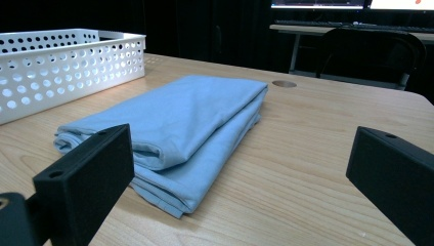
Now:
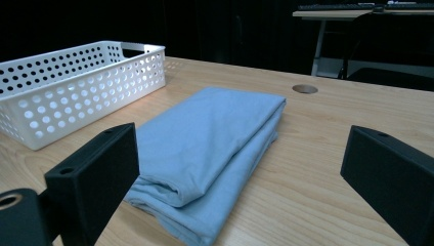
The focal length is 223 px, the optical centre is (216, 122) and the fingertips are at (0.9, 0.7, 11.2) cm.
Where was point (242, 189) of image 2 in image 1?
[226, 160]
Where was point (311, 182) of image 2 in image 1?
[295, 157]
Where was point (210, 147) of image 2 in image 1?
[193, 121]
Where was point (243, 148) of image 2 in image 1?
[227, 122]
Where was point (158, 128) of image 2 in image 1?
[137, 106]
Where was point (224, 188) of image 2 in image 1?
[208, 156]
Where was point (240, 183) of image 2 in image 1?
[224, 153]
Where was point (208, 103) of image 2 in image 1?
[190, 86]
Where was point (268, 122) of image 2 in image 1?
[251, 103]
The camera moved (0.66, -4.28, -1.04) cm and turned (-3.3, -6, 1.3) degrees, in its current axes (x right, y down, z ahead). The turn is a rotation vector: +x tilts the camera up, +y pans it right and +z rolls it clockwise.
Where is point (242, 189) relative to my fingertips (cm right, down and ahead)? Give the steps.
Match in image 1: (226, 160)
Lens distortion: small
With the camera's turn undone = (226, 160) rotated by (3.3, 6, -1.3) degrees = (250, 147)
Shift in y = 147 - 189 = -42 px
Pixels from centre = 147 - 122 = 25 px
Depth = (focal length * move down - pixels from centre * move ahead) / shift = (223 * (-4.28) - 25 * (-1.04)) / (-42) = (-954.44 - (-26)) / (-42) = -928.44 / (-42) = 22.1 cm
Right of the camera = (x - centre x) * depth / focal length = (242 - 216) * 22.1 / 223 = 2.6 cm
Down from the camera = (y - centre y) * depth / focal length = (189 - 122) * 22.1 / 223 = 6.6 cm
From the fingertips = (right, down, depth) - fingertips = (2.6, 6.6, 22.1) - (0.9, 0.7, 11.2) = (1.7, 5.9, 10.9) cm
Between the fingers? no
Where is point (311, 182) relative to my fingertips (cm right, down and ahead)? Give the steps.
Match in image 1: (295, 157)
Lens distortion: small
With the camera's turn undone = (295, 157) rotated by (3.3, 6, -1.3) degrees = (322, 143)
Shift in y = 143 - 182 = -39 px
Pixels from centre = 143 - 122 = 21 px
Depth = (focal length * move down - pixels from centre * move ahead) / shift = (223 * (-4.28) - 21 * (-1.04)) / (-39) = (-954.44 - (-21.84)) / (-39) = -932.6 / (-39) = 23.9 cm
Right of the camera = (x - centre x) * depth / focal length = (311 - 216) * 23.9 / 223 = 10.2 cm
Down from the camera = (y - centre y) * depth / focal length = (182 - 122) * 23.9 / 223 = 6.4 cm
From the fingertips = (right, down, depth) - fingertips = (10.2, 6.4, 23.9) - (0.9, 0.7, 11.2) = (9.3, 5.7, 12.7) cm
Between the fingers? no
